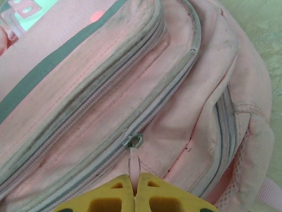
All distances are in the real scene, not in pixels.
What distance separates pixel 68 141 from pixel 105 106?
3.3cm

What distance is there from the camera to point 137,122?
129mm

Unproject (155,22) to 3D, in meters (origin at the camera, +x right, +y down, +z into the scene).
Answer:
(0.009, -0.054, 0.132)

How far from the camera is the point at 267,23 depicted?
0.24 metres

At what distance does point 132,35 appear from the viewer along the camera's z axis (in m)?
0.13

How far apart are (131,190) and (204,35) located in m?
0.12

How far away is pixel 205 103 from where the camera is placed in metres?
0.13

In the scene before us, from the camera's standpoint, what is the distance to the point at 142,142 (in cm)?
13.2

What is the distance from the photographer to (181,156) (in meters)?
0.14

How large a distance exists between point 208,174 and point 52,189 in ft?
0.34

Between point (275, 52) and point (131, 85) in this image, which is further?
point (275, 52)

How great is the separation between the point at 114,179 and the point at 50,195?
0.07m

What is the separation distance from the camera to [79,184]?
12.4cm

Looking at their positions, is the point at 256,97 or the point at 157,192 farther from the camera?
the point at 256,97

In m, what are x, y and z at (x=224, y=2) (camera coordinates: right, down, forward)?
(0.111, -0.138, 0.275)

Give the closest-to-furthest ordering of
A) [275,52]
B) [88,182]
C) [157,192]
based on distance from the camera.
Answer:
[157,192] → [88,182] → [275,52]

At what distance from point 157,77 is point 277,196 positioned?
0.15 m

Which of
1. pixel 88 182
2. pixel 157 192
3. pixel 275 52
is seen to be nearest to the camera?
pixel 157 192

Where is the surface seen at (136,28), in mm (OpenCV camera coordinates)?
(-3, -49, 130)

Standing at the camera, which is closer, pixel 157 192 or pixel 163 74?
pixel 157 192

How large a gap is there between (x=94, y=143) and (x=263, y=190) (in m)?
0.15

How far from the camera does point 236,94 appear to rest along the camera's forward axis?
151mm

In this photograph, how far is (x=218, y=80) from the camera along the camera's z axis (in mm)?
137
